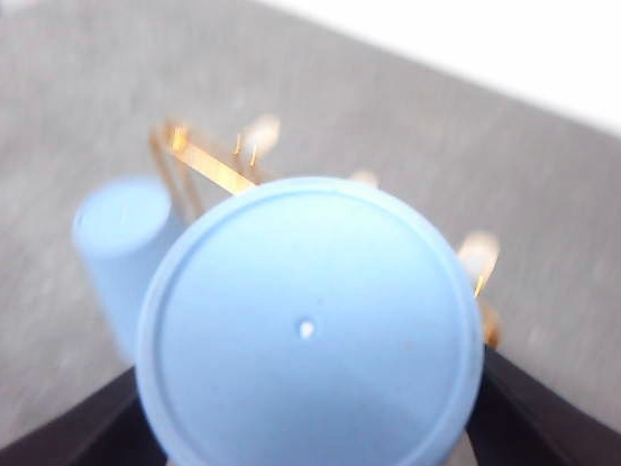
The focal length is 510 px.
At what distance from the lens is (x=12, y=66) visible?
0.671m

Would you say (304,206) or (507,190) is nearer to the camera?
(304,206)

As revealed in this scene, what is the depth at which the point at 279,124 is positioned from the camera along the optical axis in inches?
22.58

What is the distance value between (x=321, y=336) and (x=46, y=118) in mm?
615

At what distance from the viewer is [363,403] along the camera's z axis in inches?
3.40

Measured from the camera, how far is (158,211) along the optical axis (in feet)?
0.982

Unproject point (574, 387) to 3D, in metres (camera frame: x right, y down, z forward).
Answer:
(0.191, 0.112, 0.368)

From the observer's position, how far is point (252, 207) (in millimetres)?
101

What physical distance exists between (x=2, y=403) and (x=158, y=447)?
38.1 cm

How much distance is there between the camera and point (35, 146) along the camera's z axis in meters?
0.568

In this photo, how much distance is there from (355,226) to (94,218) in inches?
9.51

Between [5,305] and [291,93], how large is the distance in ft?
1.214

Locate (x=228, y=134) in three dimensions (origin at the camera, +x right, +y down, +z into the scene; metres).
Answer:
(-0.091, -0.110, 0.567)

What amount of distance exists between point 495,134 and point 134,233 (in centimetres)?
40.6

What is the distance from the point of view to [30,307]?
0.437 m

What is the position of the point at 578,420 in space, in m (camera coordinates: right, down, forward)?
(0.043, 0.030, 0.081)

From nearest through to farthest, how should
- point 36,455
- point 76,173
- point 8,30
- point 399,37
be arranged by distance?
point 36,455, point 76,173, point 399,37, point 8,30

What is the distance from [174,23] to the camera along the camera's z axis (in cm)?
72.2

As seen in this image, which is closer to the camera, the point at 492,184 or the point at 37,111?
the point at 492,184

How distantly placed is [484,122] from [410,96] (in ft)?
0.301

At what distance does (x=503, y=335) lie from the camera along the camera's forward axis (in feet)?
1.303

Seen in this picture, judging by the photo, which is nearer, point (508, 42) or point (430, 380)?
point (430, 380)

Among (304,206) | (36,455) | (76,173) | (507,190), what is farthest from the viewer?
(76,173)
